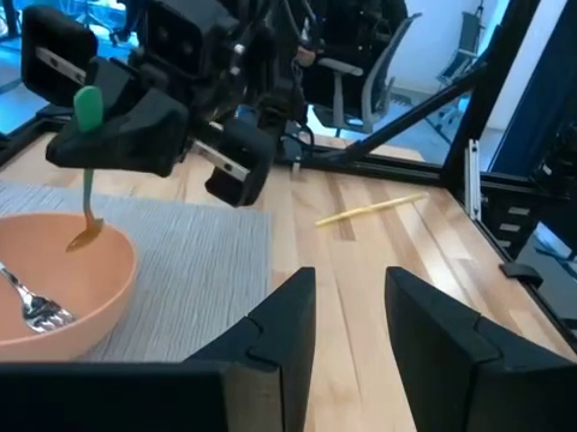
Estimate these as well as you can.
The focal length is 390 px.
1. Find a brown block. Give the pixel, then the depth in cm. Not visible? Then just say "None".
None
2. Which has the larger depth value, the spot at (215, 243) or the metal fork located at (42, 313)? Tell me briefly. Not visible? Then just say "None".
Probably the spot at (215, 243).
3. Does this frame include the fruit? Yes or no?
no
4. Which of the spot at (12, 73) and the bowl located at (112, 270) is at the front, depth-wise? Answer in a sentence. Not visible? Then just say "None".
The bowl located at (112, 270) is closer.
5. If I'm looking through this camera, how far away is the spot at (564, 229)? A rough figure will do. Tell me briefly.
Somewhere near 223 centimetres.
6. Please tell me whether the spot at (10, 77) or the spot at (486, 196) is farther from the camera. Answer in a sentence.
The spot at (10, 77) is further away.
